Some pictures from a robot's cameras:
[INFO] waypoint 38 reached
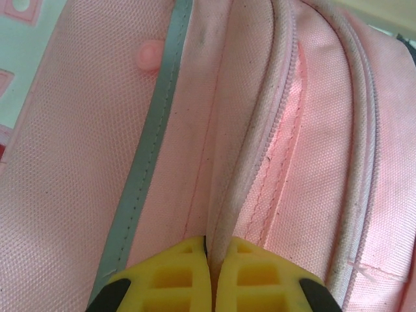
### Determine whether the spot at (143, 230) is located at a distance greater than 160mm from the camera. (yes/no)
No

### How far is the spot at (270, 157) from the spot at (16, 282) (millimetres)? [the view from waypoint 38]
115mm

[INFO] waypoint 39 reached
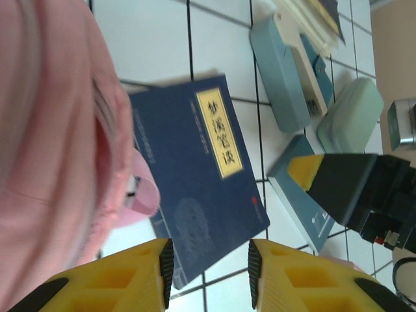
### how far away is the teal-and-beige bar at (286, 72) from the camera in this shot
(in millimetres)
315mm

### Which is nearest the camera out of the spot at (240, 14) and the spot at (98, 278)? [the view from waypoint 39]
The spot at (98, 278)

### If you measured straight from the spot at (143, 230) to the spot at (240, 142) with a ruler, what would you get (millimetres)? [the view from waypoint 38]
54mm

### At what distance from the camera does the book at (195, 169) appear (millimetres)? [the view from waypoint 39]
253mm

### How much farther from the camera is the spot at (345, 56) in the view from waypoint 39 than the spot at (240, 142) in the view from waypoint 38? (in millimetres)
409mm

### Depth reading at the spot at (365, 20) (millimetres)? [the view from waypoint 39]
558mm

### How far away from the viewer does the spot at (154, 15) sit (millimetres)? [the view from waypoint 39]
251mm

